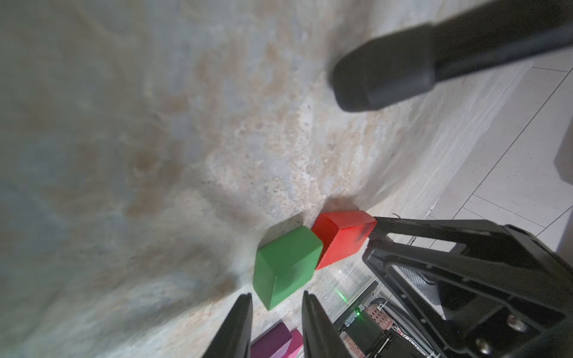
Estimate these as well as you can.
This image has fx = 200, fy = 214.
Need the vertical delta between the gripper's pointing axis and the green block in gripper coordinates. I need it in inches. up 0.9 in
What distance separates the green block from the camera, in inches? about 3.5 in
